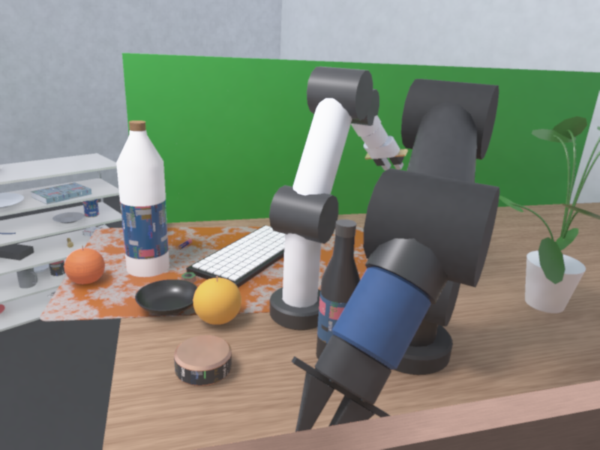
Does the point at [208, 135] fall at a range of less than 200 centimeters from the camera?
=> yes
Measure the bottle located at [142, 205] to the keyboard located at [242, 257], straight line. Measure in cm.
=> 24.8
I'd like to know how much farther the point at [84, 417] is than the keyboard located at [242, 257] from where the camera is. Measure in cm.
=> 77.2
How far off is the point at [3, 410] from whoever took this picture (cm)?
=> 184.2
